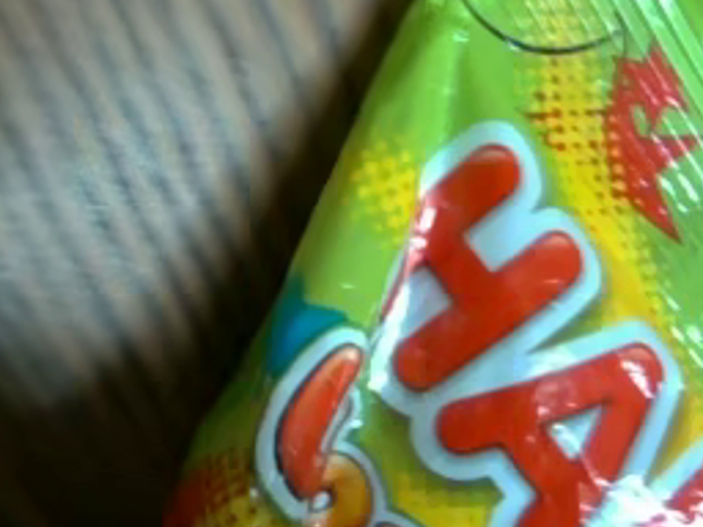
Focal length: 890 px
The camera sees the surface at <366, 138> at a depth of 9.7 centimeters.
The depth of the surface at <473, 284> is 9.9 centimeters.
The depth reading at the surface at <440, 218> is 9.8 centimeters.
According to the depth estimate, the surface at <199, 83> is 9.4 centimeters from the camera.
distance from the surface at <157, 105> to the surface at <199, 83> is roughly 0.5 centimeters
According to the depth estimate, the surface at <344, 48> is 10.1 centimeters from the camera.
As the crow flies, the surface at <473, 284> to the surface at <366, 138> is 2.0 centimeters.
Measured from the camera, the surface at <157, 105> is 9.2 centimeters away.
